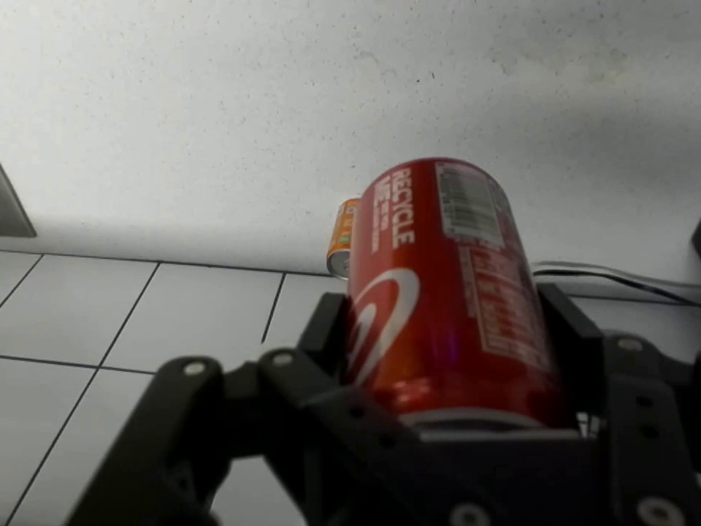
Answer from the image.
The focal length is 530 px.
How far does point [136, 351] lie from the point of view of this shot?

70.4 centimetres

please estimate depth for point [209, 191]

72.3 centimetres

In terms of distance from the camera, by what margin does point [81, 253] exceed point [451, 141]?

22.4 centimetres

So how far is point [388, 188] from point [451, 141]?

47.9 centimetres

From where this photo was taken, how far away is point [388, 188]?

17.2 centimetres

